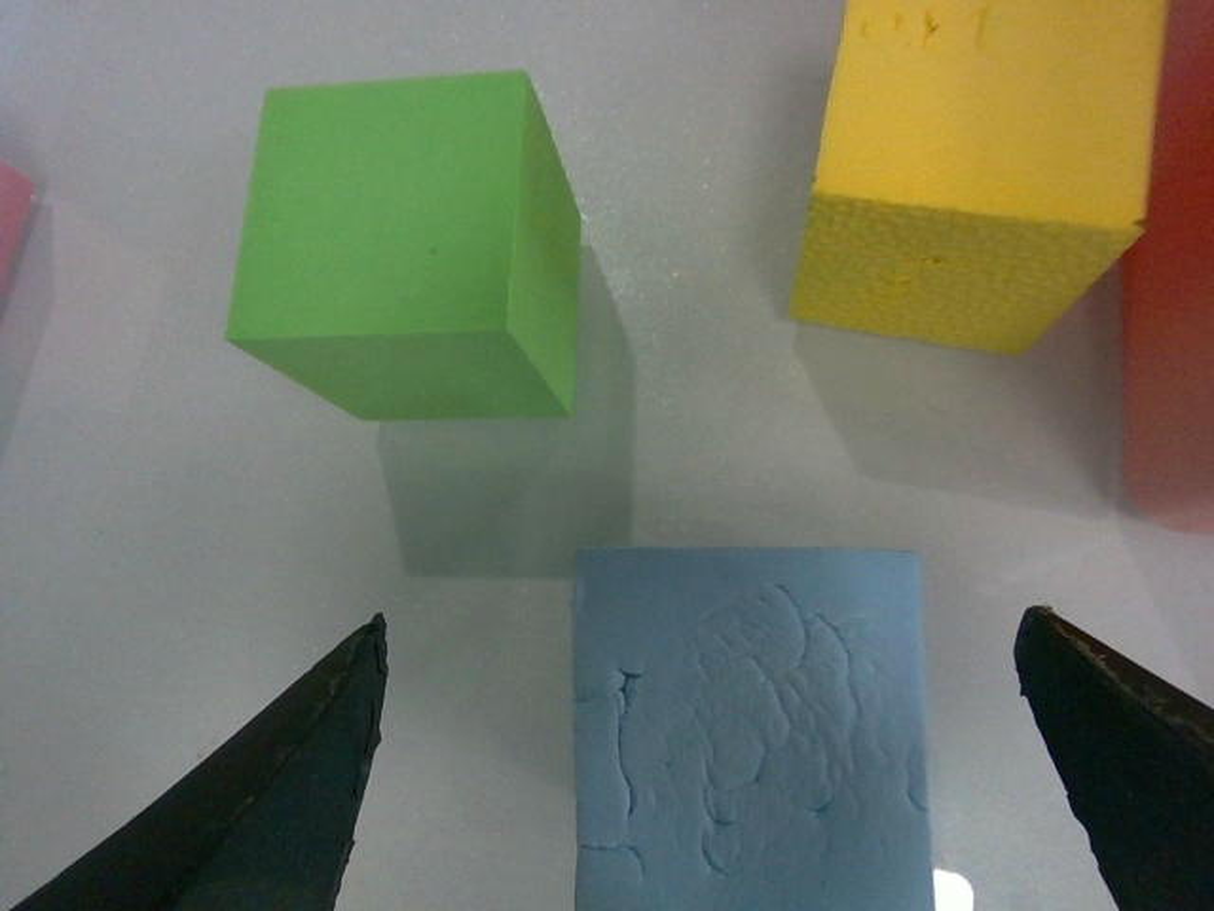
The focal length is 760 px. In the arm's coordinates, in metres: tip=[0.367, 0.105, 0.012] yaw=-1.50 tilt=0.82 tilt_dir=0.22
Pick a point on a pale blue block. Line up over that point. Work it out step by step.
Pale blue block: pixel (748, 682)
Spot straight below the gripper: (679, 645)
Gap right in the image: about 0.011 m
Gap up in the image: about -0.006 m
Image right, in the arm's axes = (cos(yaw), sin(yaw)) = (cos(-1.50), sin(-1.50)) = (0.071, -0.997)
Image up, in the arm's axes = (-sin(yaw), cos(yaw)) = (0.997, 0.071)
Move = gap right * image right + gap up * image up = 0.011 * (0.071, -0.997) + (-0.006) * (0.997, 0.071) = (-0.005, -0.011) m
Target = tip + move = (0.367, 0.105) + (-0.005, -0.011) = (0.362, 0.094) m
Distance to move = sqrt((-0.005)^2 + (-0.011)^2) = 0.012 m
Lined up to begin with (within 0.02 m)? 0.012 < 0.02, so yes
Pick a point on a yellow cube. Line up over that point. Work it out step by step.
Yellow cube: pixel (983, 160)
Spot straight below the gripper: (679, 645)
Gap right in the image: about 0.059 m
Gap up in the image: about 0.090 m
Image right, in the arm's axes = (cos(yaw), sin(yaw)) = (cos(-1.50), sin(-1.50)) = (0.071, -0.997)
Image up, in the arm's axes = (-sin(yaw), cos(yaw)) = (0.997, 0.071)
Move = gap right * image right + gap up * image up = 0.059 * (0.071, -0.997) + 0.090 * (0.997, 0.071) = (0.094, -0.052) m
Target = tip + move = (0.367, 0.105) + (0.094, -0.052) = (0.461, 0.053) m
Distance to move = sqrt(0.094^2 + (-0.052)^2) = 0.107 m
Lined up to begin with (within 0.02 m)? 0.107 >= 0.02, so no
